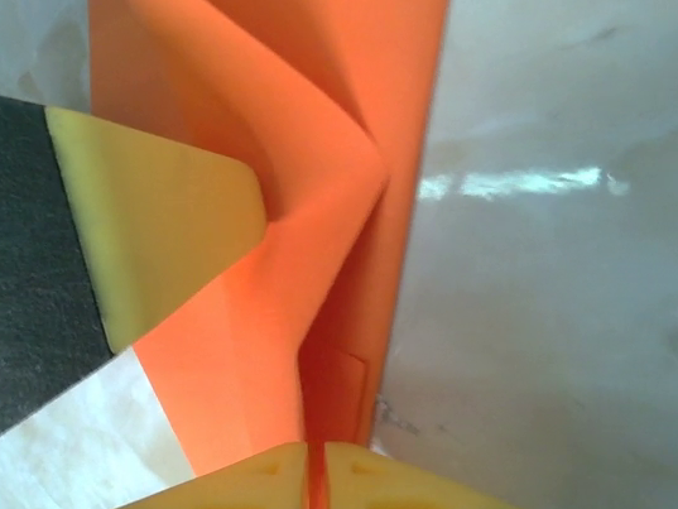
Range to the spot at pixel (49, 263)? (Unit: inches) Measured from the camera, the spot at pixel (49, 263) is 2.3 in away.
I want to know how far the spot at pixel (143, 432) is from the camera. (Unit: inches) From the look of it, the spot at pixel (143, 432) is 5.7 in from the camera.
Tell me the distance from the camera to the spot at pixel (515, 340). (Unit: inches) The z-distance from the camera to the spot at pixel (515, 340) is 3.1 in.
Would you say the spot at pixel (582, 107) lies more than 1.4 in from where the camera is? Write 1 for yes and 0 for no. 1
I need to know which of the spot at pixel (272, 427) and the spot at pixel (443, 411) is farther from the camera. Out of the spot at pixel (272, 427) and the spot at pixel (443, 411), the one further from the camera is the spot at pixel (272, 427).
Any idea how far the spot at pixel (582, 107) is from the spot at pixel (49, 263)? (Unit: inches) The spot at pixel (582, 107) and the spot at pixel (49, 263) are 2.8 in apart.
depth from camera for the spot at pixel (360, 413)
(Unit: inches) Measured from the camera, the spot at pixel (360, 413) is 3.8 in away.
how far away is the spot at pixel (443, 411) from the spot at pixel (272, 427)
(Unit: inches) The direct distance between the spot at pixel (272, 427) and the spot at pixel (443, 411) works out to 1.7 in.
